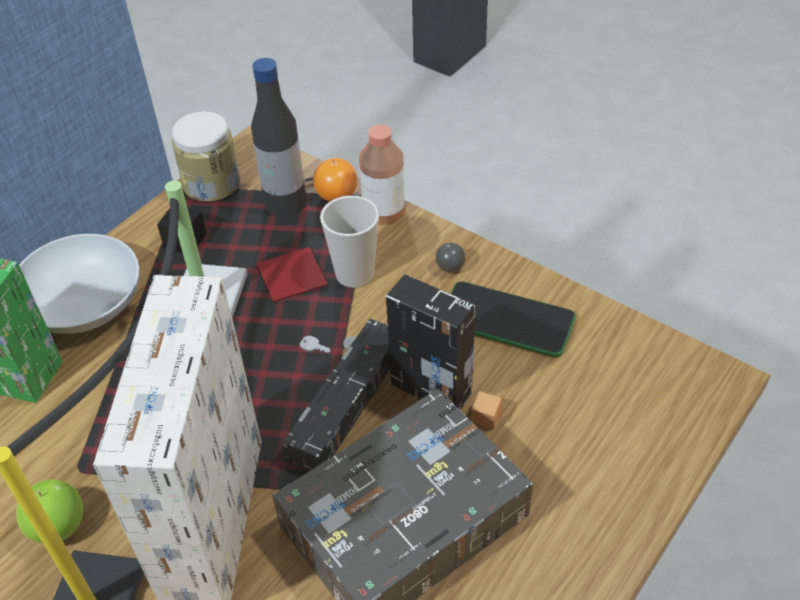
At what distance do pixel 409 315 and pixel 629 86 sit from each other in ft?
6.921

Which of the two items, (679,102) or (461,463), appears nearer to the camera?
(461,463)

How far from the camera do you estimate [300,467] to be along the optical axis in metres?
1.116

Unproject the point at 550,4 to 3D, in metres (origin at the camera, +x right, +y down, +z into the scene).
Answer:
(0.495, -0.971, 3.274)

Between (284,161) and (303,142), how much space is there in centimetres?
154.2

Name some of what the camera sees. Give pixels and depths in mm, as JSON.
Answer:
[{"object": "bottle", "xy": [276, 144], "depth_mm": 1297}, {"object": "box", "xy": [430, 340], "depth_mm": 1083}]

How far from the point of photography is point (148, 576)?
0.944 metres

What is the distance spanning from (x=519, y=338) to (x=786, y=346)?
4.254 ft

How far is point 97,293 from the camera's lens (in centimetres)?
130.2

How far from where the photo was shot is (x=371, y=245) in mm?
1248

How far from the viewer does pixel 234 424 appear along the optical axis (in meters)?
1.004

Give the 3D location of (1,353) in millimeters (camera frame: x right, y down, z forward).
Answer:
(-450, 60, 1125)

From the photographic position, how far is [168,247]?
1132 millimetres

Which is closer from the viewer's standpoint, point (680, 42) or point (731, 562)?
point (731, 562)

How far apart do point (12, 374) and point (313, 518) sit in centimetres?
41.5

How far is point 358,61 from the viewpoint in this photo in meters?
3.092

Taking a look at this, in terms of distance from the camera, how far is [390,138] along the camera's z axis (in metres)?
1.295
